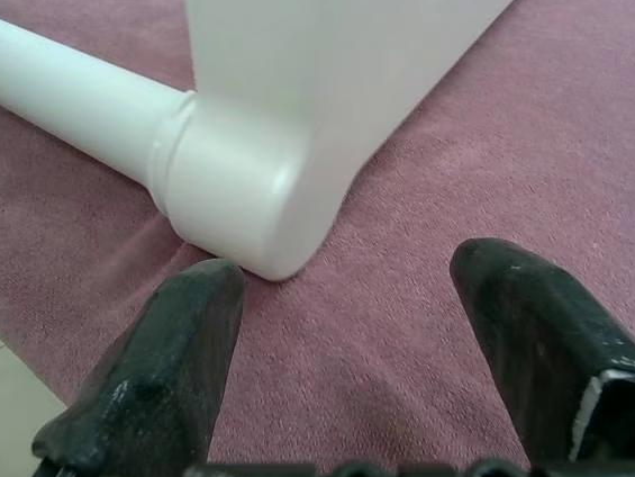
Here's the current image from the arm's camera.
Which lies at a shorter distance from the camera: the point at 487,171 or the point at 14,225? point at 14,225
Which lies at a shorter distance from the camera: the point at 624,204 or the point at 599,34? point at 624,204
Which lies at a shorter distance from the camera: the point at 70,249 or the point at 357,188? point at 70,249
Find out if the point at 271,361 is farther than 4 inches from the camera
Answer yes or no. Yes
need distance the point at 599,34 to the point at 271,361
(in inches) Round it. 10
